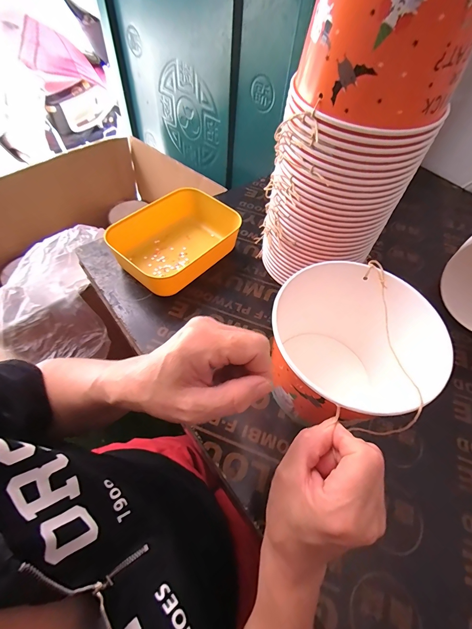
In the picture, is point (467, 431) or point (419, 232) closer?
point (467, 431)

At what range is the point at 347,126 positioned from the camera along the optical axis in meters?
0.274

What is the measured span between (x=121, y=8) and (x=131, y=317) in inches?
37.85

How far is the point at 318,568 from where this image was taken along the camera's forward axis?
0.725 feet

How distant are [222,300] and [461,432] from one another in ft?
1.159

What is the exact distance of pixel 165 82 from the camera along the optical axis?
83.6 cm

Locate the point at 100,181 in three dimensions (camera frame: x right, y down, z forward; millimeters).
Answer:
(-476, -471, 1031)

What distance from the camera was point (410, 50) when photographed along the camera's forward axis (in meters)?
0.226

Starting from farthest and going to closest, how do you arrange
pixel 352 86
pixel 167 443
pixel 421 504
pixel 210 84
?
1. pixel 210 84
2. pixel 167 443
3. pixel 421 504
4. pixel 352 86

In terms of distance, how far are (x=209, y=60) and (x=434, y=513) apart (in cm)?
97.8

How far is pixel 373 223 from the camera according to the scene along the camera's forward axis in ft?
1.317

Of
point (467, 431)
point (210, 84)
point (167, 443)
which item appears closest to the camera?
point (467, 431)

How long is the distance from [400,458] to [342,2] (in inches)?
17.15

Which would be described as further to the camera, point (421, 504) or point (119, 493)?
point (421, 504)

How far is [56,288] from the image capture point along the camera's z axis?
0.526 metres

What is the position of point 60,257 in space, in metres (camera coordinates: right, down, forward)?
(-0.337, -0.109, 0.561)

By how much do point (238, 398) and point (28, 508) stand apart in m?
0.166

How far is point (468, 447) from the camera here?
34.8cm

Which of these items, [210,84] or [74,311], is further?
[210,84]

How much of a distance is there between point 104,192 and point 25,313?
68.7cm

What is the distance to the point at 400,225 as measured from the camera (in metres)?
0.580

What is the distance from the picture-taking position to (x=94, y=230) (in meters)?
0.722

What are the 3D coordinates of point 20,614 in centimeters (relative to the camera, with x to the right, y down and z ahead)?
(-11.8, 16.3, 16.0)
